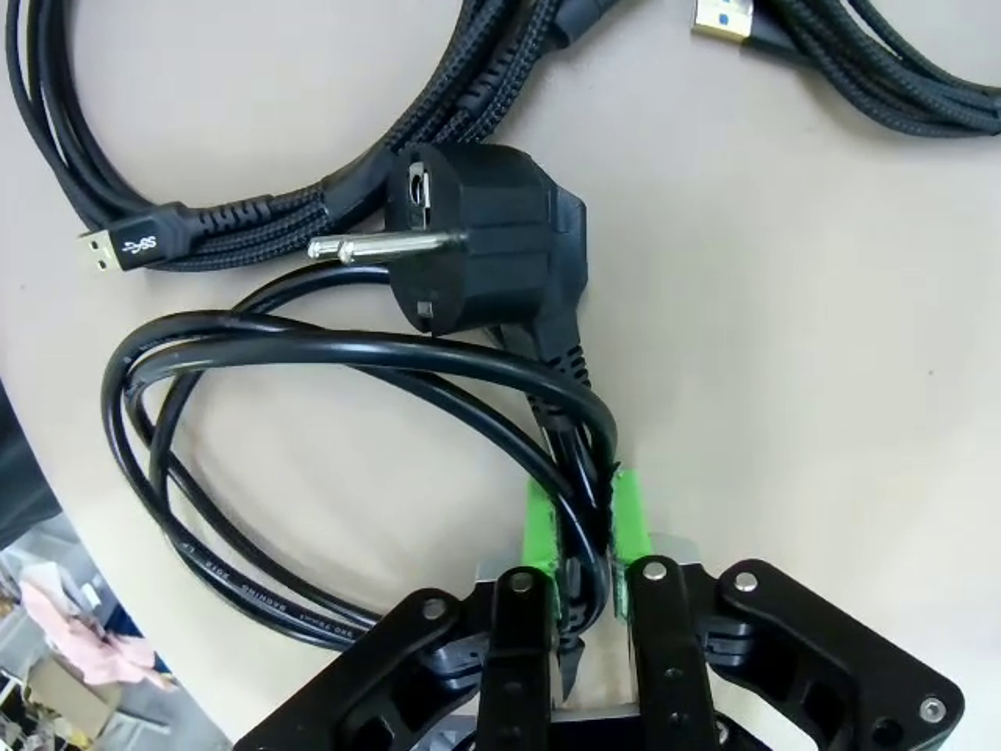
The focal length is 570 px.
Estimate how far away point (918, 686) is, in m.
0.064
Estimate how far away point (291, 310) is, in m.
0.147
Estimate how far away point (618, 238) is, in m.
0.129
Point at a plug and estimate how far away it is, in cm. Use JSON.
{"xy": [480, 246], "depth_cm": 10.0}
